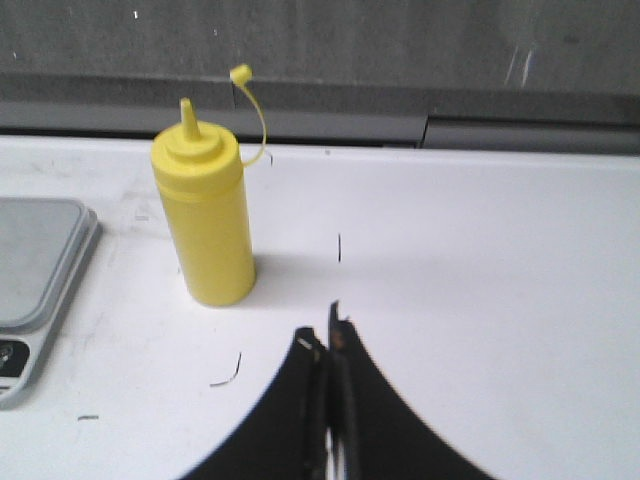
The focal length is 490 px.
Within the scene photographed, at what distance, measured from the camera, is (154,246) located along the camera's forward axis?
49.1 centimetres

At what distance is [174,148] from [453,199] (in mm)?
333

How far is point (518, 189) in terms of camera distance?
1.842 feet

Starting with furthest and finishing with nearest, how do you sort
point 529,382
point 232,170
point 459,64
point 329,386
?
point 459,64 → point 529,382 → point 232,170 → point 329,386

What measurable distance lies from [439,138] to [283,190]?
0.207m

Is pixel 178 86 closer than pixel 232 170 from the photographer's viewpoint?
No

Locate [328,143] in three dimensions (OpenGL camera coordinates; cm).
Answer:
(1.4, 10.6, -61.6)

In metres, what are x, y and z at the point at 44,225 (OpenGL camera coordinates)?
(-0.250, 0.003, -0.456)

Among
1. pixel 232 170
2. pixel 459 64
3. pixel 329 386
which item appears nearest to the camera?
pixel 329 386

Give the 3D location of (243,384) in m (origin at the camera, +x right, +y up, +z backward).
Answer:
(-0.059, -0.125, -0.395)

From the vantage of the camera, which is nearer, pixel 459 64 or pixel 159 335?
pixel 159 335

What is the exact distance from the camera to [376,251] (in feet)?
1.621

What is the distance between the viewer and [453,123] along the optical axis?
1.943ft

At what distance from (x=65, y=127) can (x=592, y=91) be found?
1.986 feet

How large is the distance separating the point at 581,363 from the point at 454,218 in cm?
18.3

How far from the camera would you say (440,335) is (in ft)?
1.409

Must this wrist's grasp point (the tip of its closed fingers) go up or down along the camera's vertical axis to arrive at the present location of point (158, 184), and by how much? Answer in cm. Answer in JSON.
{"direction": "up", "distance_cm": 6.2}

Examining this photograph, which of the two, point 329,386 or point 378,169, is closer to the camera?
point 329,386

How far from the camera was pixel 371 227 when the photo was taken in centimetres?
51.6

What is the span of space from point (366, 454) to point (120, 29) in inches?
25.70

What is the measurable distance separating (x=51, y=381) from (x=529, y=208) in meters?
0.488

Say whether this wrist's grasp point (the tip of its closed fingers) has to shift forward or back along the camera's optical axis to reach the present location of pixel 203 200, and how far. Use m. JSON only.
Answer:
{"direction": "forward", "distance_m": 0.222}

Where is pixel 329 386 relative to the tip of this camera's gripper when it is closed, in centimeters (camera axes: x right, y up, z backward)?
(-0.1, 0.3, 2.5)

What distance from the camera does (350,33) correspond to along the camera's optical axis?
0.621 metres

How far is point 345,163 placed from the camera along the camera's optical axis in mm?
585

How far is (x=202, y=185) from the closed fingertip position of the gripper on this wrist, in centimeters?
23.6

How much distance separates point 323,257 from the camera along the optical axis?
48.7 centimetres
